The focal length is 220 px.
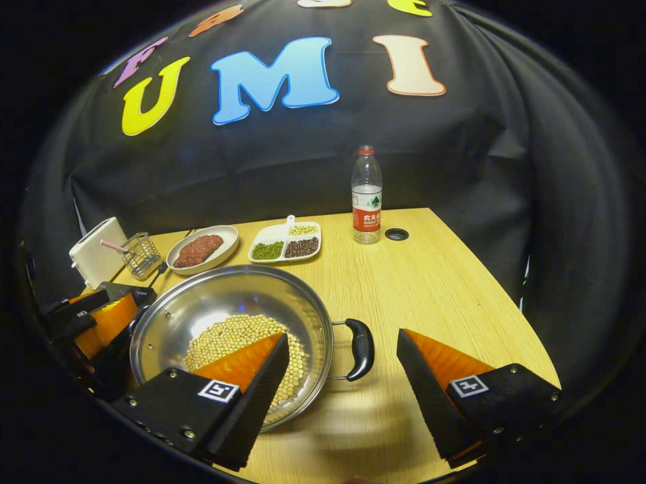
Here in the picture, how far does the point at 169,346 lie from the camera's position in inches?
8.34

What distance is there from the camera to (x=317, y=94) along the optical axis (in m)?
0.430

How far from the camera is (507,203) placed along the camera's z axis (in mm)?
468

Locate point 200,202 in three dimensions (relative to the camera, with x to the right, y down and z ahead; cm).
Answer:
(-38.7, -14.1, 59.0)

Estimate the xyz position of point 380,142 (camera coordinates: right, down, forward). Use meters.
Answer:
(0.143, -0.292, 0.489)

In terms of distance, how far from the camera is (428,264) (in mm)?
357

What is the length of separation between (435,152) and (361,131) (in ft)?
0.679

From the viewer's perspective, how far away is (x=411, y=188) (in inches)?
21.40

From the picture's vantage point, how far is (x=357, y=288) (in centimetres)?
33.1

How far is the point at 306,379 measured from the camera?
0.190 meters

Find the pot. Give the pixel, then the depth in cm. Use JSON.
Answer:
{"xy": [222, 313], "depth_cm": 28.4}

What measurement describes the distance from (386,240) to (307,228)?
0.191 m

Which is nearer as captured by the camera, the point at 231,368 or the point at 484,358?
the point at 231,368

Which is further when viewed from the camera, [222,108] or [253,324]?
[222,108]

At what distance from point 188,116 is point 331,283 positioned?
2.156 ft

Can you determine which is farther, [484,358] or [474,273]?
[474,273]

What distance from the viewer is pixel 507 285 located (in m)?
0.540

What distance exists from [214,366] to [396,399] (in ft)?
0.619
